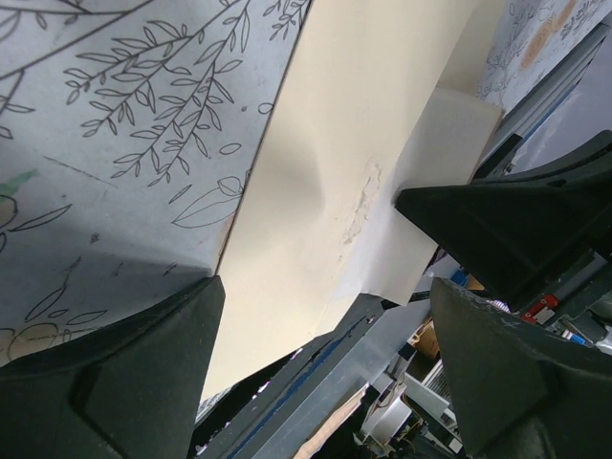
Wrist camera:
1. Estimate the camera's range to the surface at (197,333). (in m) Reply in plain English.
The surface at (197,333) appears at a camera distance of 0.121 m.
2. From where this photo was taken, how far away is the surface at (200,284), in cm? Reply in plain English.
The surface at (200,284) appears at a camera distance of 13.5 cm.
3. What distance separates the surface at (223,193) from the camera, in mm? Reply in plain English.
Looking through the camera, the surface at (223,193) is about 127 mm away.
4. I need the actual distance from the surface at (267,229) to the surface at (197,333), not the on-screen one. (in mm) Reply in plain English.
Measured point to point, the surface at (267,229) and the surface at (197,333) are 49 mm apart.
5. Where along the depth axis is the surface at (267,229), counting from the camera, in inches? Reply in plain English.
From the viewpoint of this photo, the surface at (267,229) is 6.1 in away.
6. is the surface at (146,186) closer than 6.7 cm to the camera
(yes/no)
No.
